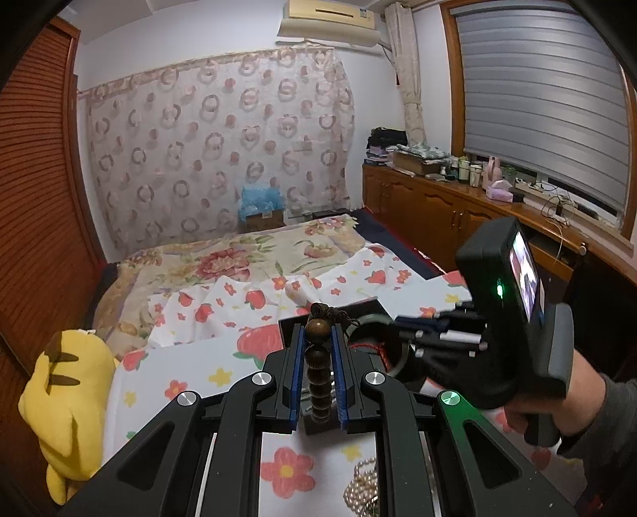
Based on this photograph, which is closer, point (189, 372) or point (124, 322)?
point (189, 372)

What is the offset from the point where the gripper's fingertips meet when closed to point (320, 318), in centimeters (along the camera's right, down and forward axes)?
(0.2, -0.8, 0.5)

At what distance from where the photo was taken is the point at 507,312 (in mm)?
102

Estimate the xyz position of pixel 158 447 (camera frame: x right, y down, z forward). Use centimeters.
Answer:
(-4.6, 5.1, 4.5)

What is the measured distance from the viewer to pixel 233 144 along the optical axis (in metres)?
1.695

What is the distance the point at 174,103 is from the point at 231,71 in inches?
20.09

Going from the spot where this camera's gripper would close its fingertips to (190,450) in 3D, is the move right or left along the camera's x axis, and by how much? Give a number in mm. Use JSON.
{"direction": "left", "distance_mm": 36}

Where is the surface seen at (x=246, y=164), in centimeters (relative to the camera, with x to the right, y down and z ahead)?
(-58.7, -87.6, 181.9)

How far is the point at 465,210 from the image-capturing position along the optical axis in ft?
4.134

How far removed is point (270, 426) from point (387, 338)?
246 millimetres

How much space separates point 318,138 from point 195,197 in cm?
114.3

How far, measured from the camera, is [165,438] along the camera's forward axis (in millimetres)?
50

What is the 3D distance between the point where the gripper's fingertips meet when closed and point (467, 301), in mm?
171

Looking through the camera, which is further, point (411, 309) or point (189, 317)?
point (189, 317)

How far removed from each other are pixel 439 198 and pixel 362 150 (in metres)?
1.007

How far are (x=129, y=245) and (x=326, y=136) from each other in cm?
198.3

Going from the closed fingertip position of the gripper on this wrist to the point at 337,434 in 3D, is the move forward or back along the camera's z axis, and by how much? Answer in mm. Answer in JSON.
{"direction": "forward", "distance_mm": 82}

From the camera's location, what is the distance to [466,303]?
0.209 metres

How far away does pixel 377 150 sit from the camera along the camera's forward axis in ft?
6.495

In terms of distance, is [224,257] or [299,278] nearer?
[299,278]

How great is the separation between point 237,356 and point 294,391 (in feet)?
0.861

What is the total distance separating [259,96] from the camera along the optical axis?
5.099 ft

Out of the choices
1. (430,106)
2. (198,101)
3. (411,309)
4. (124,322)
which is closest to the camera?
(411,309)

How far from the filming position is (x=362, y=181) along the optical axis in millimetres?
2248

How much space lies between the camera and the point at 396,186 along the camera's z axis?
1.824 meters

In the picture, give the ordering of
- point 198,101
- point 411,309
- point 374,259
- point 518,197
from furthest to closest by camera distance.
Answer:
point 198,101 → point 518,197 → point 374,259 → point 411,309

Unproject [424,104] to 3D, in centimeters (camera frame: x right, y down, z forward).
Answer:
(94.0, -146.2, 163.5)
